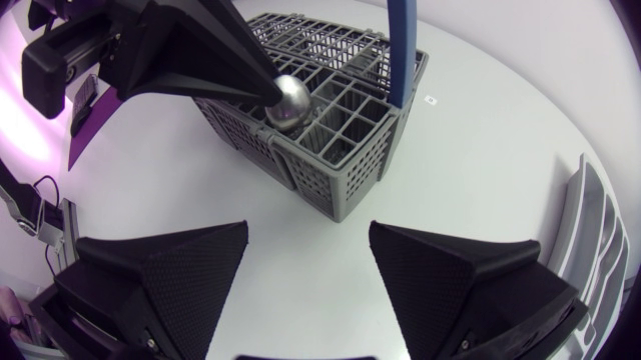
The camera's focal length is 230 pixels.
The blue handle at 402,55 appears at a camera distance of 11 centimeters.
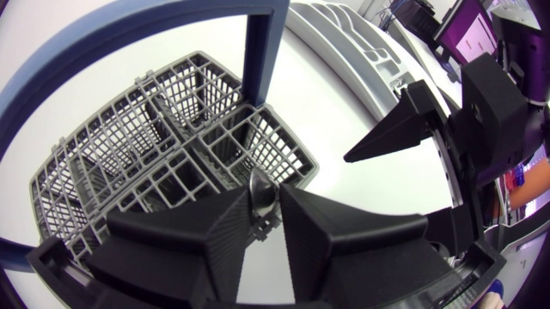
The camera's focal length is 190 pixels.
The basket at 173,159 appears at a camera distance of 11 centimeters.
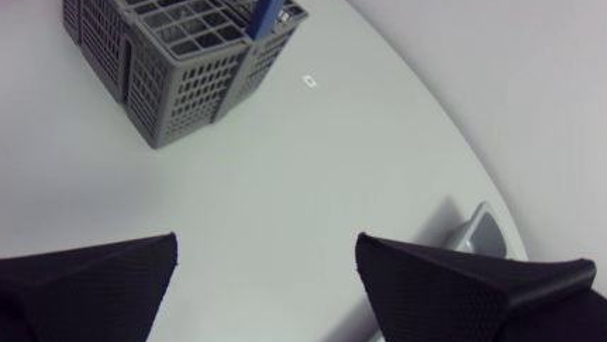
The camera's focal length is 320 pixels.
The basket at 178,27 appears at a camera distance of 19 centimeters.
